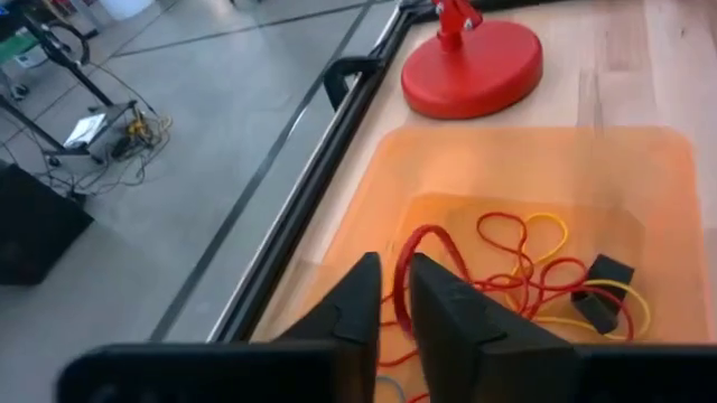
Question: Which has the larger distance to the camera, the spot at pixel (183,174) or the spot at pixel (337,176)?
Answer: the spot at pixel (183,174)

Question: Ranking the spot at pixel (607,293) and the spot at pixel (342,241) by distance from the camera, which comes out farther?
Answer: the spot at pixel (342,241)

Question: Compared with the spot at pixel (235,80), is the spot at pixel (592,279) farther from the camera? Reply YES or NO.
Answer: NO

